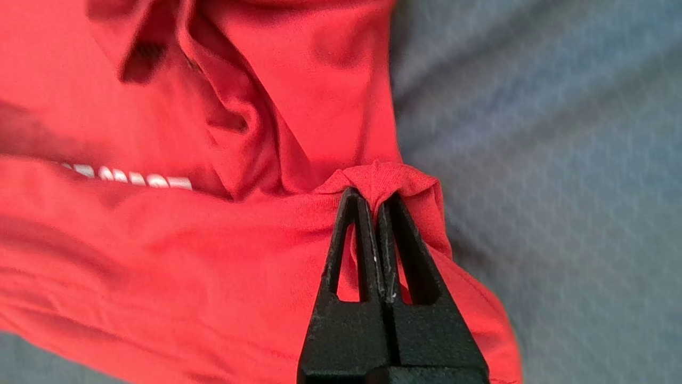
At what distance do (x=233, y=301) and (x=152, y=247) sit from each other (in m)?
0.05

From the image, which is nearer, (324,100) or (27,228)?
(324,100)

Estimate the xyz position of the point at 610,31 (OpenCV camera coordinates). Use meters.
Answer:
(0.100, -0.060, 0.125)

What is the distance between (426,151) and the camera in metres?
0.15

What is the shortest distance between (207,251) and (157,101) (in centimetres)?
7.4

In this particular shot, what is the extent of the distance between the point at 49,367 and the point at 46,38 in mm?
265

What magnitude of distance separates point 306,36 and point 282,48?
0.41 inches

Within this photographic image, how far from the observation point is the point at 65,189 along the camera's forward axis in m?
0.18

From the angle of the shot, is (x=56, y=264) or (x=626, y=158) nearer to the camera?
(x=626, y=158)

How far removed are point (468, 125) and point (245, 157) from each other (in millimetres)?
95

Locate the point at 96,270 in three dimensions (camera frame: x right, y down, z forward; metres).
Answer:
(-0.133, 0.041, 0.185)

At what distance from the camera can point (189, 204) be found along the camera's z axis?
0.515 ft

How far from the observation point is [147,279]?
0.18 meters

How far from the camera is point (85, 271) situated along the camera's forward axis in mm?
184

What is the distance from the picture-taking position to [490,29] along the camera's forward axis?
0.14 metres

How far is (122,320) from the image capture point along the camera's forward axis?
185 millimetres

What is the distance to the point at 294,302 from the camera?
148mm

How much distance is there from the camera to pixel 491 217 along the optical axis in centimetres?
14.7

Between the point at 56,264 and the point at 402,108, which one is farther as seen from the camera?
the point at 56,264

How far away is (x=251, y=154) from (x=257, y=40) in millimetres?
45

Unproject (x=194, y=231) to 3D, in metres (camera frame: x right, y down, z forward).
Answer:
(-0.068, 0.017, 0.159)
